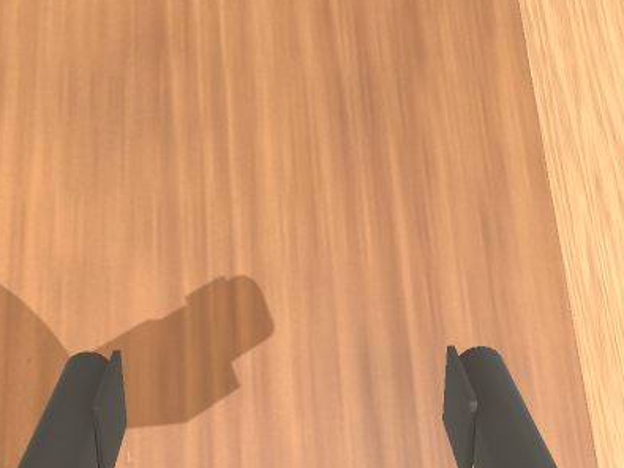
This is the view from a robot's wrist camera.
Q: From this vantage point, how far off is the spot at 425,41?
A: about 266 mm
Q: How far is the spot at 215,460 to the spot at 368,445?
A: about 43 mm
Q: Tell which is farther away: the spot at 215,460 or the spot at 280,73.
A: the spot at 280,73
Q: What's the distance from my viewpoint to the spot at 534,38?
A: about 1074 mm
